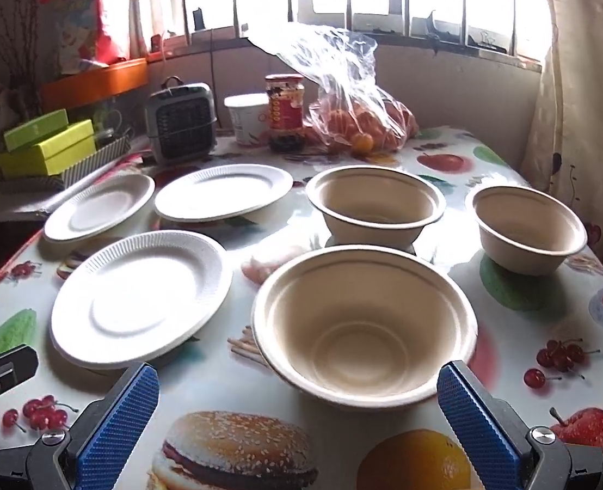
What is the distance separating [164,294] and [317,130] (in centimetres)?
41.7

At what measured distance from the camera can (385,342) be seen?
8.76 inches

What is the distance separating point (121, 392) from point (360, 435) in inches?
5.43

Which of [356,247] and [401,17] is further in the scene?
[401,17]

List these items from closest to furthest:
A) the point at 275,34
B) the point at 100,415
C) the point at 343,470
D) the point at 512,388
the point at 100,415, the point at 343,470, the point at 512,388, the point at 275,34

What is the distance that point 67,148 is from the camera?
1.838 ft

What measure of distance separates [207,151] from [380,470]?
556 millimetres

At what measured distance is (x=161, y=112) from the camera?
19.05 inches

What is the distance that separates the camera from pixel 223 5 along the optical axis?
70.4 cm

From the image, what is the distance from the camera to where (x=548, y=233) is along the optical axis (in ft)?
0.950

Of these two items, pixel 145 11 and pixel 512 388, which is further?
pixel 145 11

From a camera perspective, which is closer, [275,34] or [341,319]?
[341,319]

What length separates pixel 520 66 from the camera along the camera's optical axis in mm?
625

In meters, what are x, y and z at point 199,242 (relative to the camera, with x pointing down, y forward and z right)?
(-0.003, 0.318, -0.100)

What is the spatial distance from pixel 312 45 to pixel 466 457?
2.116ft

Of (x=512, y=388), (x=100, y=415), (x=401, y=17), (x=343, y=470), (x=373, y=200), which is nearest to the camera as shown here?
(x=100, y=415)

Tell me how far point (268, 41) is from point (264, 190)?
13.68 inches

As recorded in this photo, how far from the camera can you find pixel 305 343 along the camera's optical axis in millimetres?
217

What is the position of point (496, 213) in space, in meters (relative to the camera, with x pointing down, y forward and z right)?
(-0.037, 0.320, 0.212)

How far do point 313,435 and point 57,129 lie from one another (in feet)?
2.391

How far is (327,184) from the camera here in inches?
13.50

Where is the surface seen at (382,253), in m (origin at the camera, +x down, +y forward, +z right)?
(0.006, 0.236, 0.058)

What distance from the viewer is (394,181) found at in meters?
0.350
